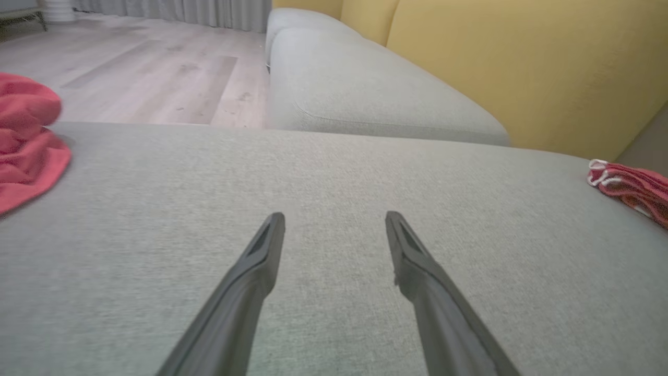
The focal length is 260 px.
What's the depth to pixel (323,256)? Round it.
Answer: 17 cm
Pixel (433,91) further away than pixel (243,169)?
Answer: Yes
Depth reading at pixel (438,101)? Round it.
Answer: 61 cm
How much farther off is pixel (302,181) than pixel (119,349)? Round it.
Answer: 12 cm
